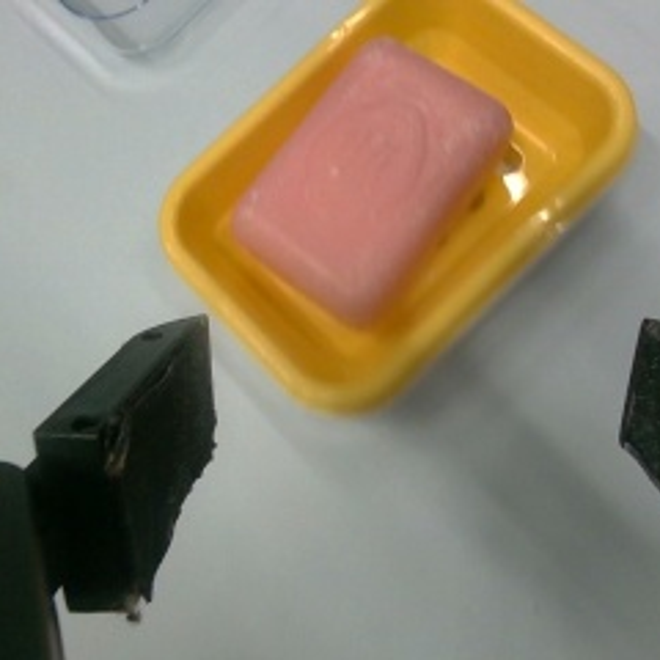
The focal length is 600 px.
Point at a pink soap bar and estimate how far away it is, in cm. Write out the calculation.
Location: (386, 158)
Endpoints: (289, 280), (454, 74)
Size in pixels = √((454 − 289)² + (280 − 74)²) = 264 px
Actual size ≈ 7.8 cm
Depth = focal length × actual size ÷ size in pixels = 600 × 7.8 ÷ 264 = 17.7 cm
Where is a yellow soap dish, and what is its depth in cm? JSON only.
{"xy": [342, 364], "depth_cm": 17.8}
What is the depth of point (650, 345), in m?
0.094
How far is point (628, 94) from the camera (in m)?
0.168
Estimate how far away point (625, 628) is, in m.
0.174
